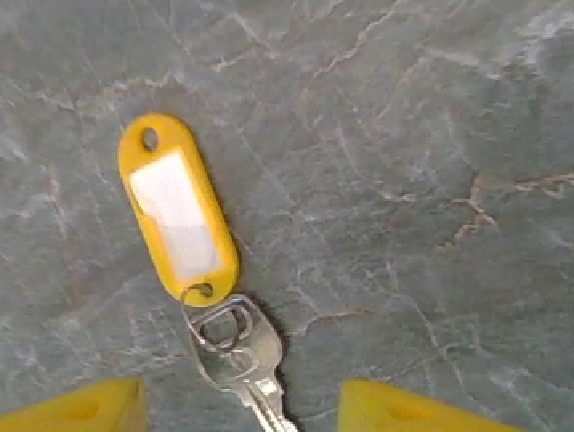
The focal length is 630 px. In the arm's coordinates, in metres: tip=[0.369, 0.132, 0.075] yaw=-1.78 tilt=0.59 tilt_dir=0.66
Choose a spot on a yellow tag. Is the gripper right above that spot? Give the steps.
Yellow tag: pixel (180, 203)
Where the gripper would land: (351, 310)
Offset right in the picture ≈ -0.041 m
Offset up in the picture ≈ 0.023 m
Picture right, in the arm's axes = (cos(yaw), sin(yaw)) = (cos(-1.78), sin(-1.78)) = (-0.208, -0.978)
Picture up, in the arm's axes = (-sin(yaw), cos(yaw)) = (0.978, -0.208)
Move = offset right × picture right + offset up × picture up = -0.041 × (-0.208, -0.978) + 0.023 × (0.978, -0.208) = (0.031, 0.035) m
New position = tip + move = (0.369, 0.132) + (0.031, 0.035) = (0.400, 0.167) m
Distance to move = √(0.031² + 0.035²) = 0.047 m
Lined up (within 0.02 m)? 0.047 ≥ 0.02, so no
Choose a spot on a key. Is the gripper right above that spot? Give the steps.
Key: pixel (255, 384)
Where the gripper would land: (351, 310)
Offset right in the picture ≈ -0.022 m
Offset up in the picture ≈ -0.020 m
Picture right, in the arm's axes = (cos(yaw), sin(yaw)) = (cos(-1.78), sin(-1.78)) = (-0.208, -0.978)
Picture up, in the arm's axes = (-sin(yaw), cos(yaw)) = (0.978, -0.208)
Move = offset right × picture right + offset up × picture up = -0.022 × (-0.208, -0.978) + (-0.020) × (0.978, -0.208) = (-0.015, 0.026) m
New position = tip + move = (0.369, 0.132) + (-0.015, 0.026) = (0.354, 0.158) m
Distance to move = √((-0.015)² + 0.026²) = 0.030 m
Lined up (within 0.02 m)? 0.030 ≥ 0.02, so no
